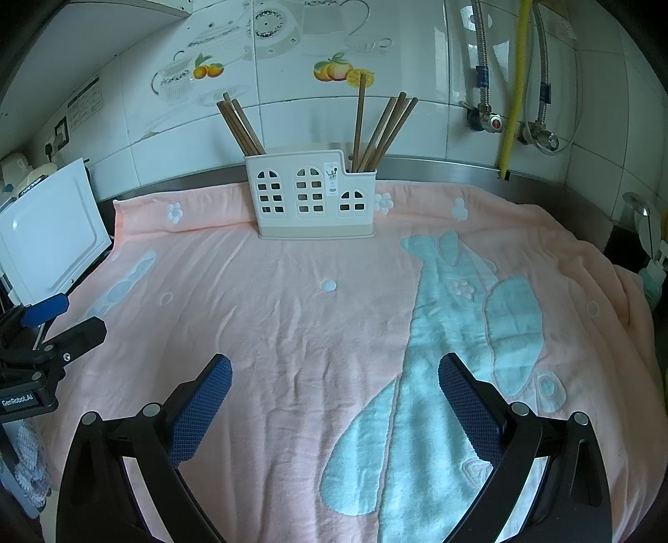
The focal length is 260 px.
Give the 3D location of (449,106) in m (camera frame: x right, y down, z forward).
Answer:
(0.201, -0.308, 0.334)

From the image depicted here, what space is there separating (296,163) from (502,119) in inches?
15.29

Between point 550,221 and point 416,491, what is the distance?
0.510 m

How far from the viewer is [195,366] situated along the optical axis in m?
0.224

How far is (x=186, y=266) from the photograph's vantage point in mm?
363

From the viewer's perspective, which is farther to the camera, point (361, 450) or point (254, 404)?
point (254, 404)

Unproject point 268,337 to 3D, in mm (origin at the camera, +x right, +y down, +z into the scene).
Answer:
(-67, 55, 255)

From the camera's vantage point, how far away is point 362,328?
26.1 cm

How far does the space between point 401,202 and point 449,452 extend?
1.263ft

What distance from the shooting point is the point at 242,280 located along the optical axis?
0.330m

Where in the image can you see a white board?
(50, 234)

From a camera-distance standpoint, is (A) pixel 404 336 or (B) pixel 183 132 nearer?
(A) pixel 404 336

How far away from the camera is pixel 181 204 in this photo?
0.439 meters

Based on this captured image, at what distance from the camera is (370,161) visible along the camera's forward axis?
1.084 ft

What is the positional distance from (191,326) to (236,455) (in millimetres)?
165

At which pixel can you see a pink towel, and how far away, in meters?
(292,334), 0.257 meters

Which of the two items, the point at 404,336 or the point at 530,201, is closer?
the point at 404,336

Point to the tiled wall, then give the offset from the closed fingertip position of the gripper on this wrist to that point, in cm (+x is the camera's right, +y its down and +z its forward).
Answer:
[418,84], offset (14.1, -37.1, 18.7)

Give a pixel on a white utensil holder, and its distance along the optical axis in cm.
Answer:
[311,196], 36.1 cm

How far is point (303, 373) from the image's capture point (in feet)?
0.724

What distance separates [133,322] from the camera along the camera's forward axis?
27.0cm
